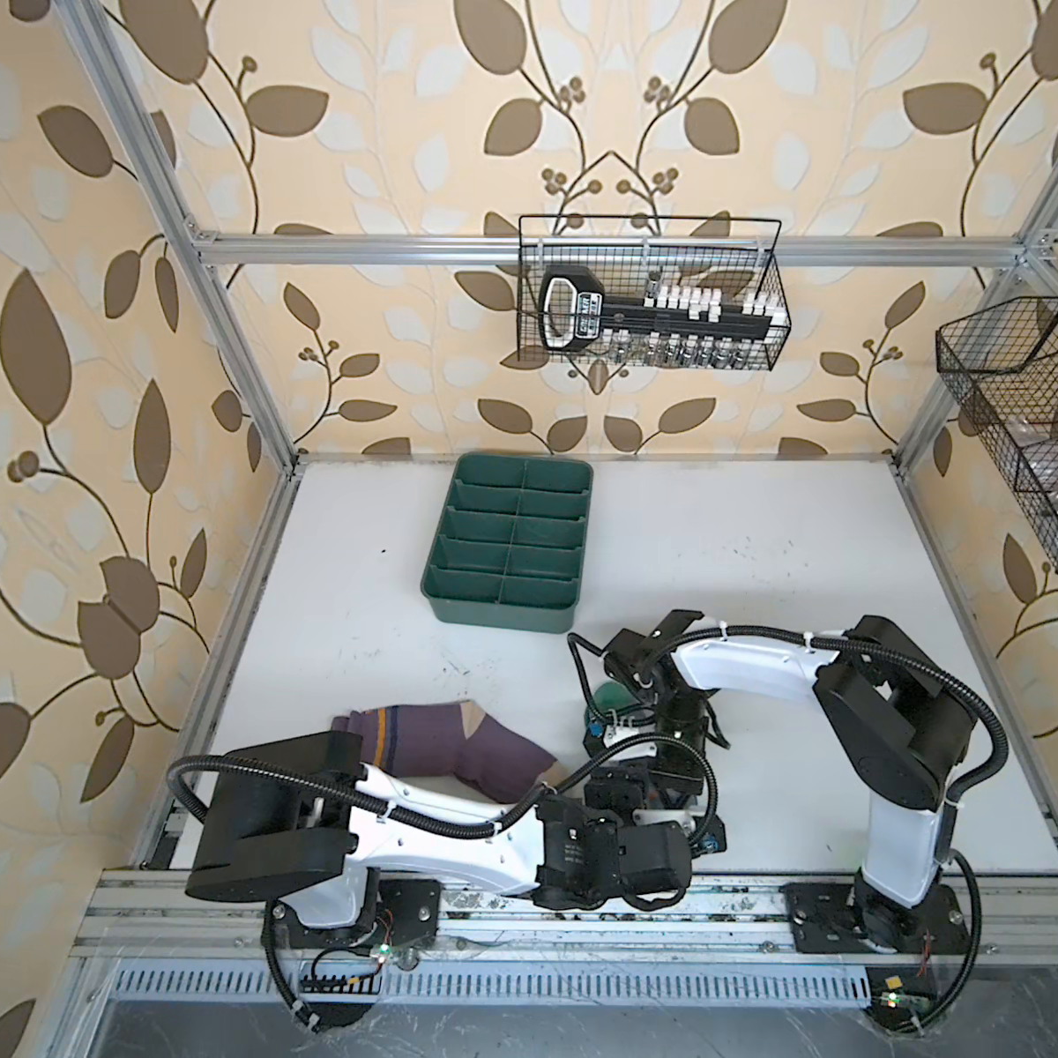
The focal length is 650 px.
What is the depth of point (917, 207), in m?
0.90
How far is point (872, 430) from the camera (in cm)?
120.9
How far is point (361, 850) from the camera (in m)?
0.43
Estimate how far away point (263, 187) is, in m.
0.89
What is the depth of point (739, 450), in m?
1.25
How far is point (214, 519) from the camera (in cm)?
102.2
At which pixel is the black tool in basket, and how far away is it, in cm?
(577, 311), 84.7 cm
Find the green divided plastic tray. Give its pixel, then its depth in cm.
(503, 555), 101.2 cm
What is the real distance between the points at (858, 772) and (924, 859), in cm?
14.2
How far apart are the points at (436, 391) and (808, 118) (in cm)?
67.8
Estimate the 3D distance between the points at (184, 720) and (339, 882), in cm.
68.4
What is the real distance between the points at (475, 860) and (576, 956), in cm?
34.2
